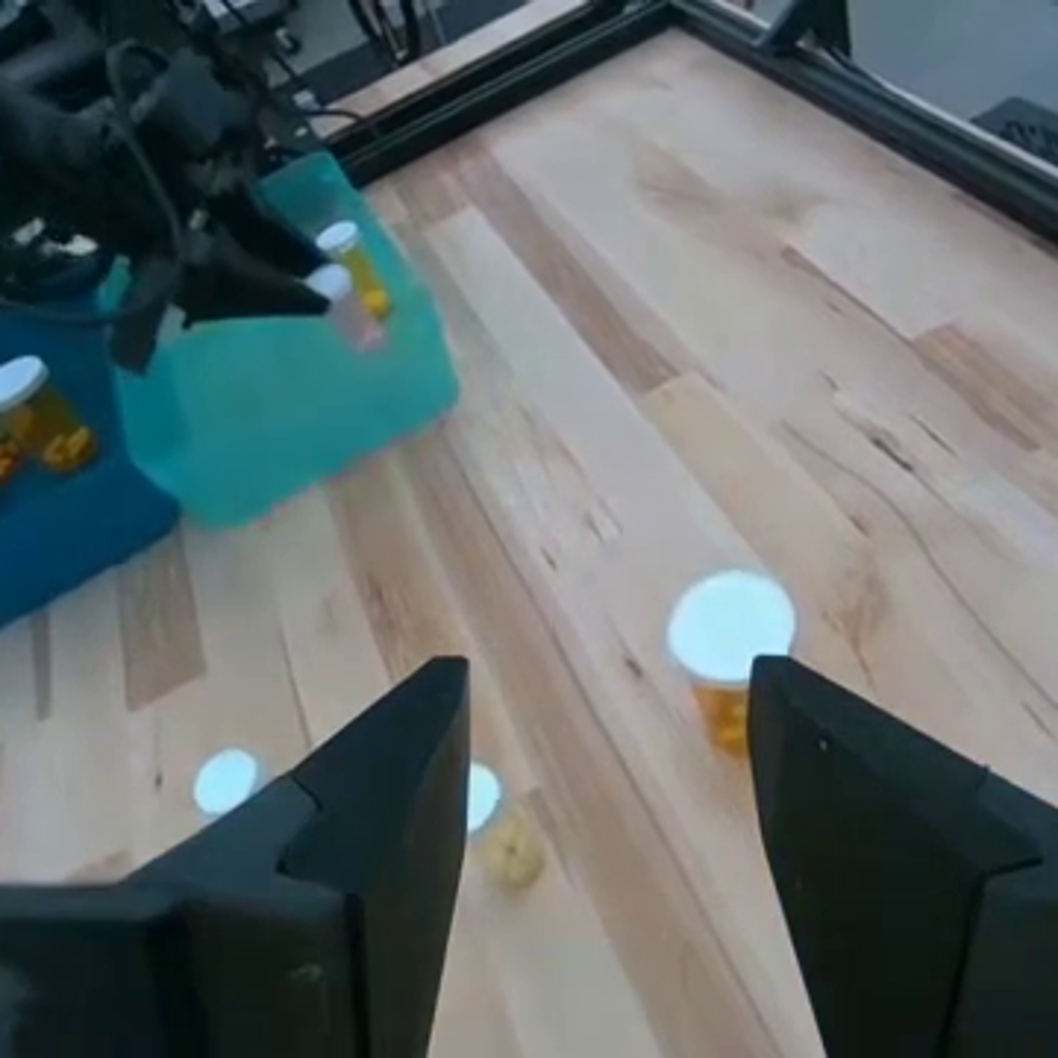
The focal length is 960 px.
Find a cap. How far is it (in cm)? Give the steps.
Position in the image: (730, 621)
Edge pixels: (681, 663), (781, 586)
Apparent size = sqrt((781 - 681)^2 + (663 - 586)^2) = 126 px
Real size ≈ 4.5 cm
Distance = focal length * real size / apparent size = 960 * 4.5 / 126 = 34.3 cm
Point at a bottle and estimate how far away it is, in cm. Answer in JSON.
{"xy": [339, 239], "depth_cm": 60.6}
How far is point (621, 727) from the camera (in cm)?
40.0
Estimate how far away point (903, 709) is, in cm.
36.8
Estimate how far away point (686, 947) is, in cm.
33.7
